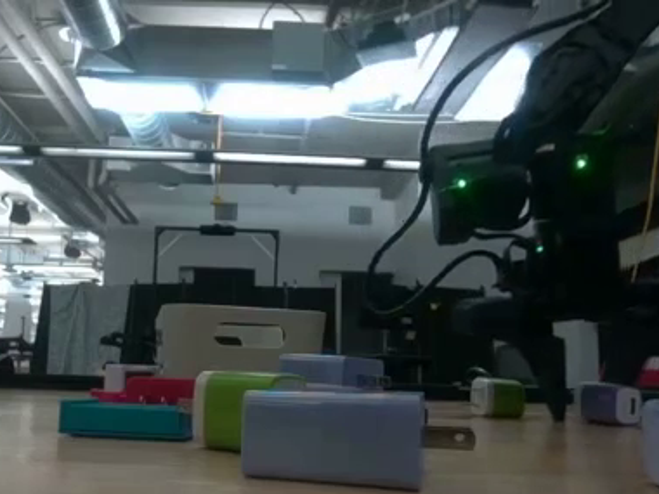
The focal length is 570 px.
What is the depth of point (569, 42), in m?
0.416
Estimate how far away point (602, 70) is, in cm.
40.8
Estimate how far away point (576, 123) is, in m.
0.414
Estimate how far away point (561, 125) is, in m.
0.416
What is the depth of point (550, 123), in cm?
41.8
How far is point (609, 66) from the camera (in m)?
0.408
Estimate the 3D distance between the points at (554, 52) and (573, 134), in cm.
6.2
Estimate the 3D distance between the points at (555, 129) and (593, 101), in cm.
2.9
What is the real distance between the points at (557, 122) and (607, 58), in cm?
5.5
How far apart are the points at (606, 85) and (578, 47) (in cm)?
3.5
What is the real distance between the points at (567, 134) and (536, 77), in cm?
5.0
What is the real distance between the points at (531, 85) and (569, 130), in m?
0.045
